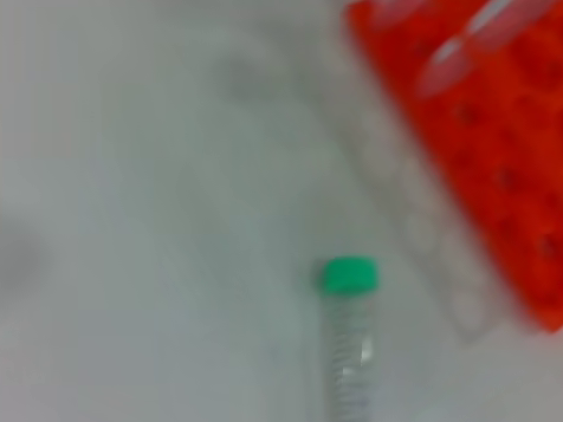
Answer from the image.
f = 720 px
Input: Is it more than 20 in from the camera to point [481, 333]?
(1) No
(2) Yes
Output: 1
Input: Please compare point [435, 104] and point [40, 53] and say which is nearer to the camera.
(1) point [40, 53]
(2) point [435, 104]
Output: 1
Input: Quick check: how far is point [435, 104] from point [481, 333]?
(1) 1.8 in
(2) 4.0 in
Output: 2
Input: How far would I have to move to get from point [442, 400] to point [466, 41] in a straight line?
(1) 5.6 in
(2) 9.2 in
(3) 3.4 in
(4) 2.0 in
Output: 1
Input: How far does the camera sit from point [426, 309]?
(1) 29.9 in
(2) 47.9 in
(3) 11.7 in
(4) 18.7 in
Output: 3
